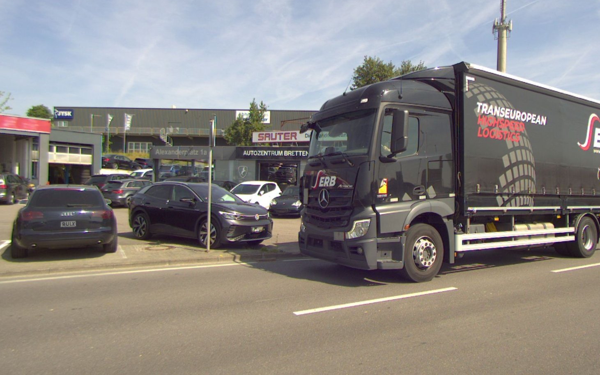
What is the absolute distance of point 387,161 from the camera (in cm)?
685

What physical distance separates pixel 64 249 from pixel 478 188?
904 cm

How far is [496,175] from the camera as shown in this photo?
25.9 feet

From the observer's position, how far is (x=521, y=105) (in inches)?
333

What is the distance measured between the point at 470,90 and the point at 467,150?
3.78 ft

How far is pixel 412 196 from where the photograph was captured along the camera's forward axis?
6931 mm

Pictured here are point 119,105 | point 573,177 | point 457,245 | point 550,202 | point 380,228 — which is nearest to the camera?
point 380,228

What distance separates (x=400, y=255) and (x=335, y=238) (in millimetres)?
1543

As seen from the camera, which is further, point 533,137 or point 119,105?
point 119,105

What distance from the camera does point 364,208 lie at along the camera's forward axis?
7.23m

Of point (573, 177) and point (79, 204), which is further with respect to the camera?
point (573, 177)

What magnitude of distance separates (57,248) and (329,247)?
20.3ft

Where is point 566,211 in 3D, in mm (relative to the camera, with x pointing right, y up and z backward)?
(6524, -569, -9474)

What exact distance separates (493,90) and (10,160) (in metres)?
34.6

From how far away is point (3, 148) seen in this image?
1285 inches

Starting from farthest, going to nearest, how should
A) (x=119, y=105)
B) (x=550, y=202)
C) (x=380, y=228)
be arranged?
(x=119, y=105) → (x=550, y=202) → (x=380, y=228)

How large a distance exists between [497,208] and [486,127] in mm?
1598

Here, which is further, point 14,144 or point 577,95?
point 14,144

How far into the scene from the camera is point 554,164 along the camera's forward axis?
8.96 m

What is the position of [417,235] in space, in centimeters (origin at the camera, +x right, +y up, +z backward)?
(205, -80, -695)

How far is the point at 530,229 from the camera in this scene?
336 inches

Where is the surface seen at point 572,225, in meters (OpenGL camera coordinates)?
(6.70, -0.91, -9.53)

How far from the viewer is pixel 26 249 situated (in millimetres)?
9202
